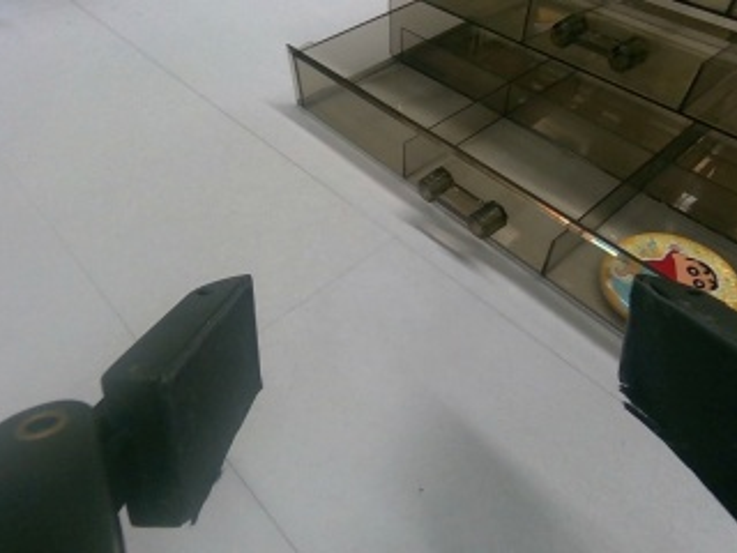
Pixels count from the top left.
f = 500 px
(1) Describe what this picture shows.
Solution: An open black gripper is above a pale surface near a smoky see-through drawer unit, with a round cartoon badge inside an open drawer.
(2) how far away is the small bar handle at pixel <461, 201> from the camera in this shot
Give it in centimetres. Digits only.
Solution: 18.0
(3) Is distance camera to point <544, 531> smaller than 7 centimetres? Write 1 for yes and 0 for no.
Solution: 0
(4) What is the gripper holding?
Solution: Nothing
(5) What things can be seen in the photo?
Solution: Two black gripper fingers, a smoky transparent drawer unit with handles, a round cartoon badge and a pale surface with thin lines.
(6) Can you tell how far point <549, 399> is from the camera in centimetres? Digits only.
Solution: 14.6
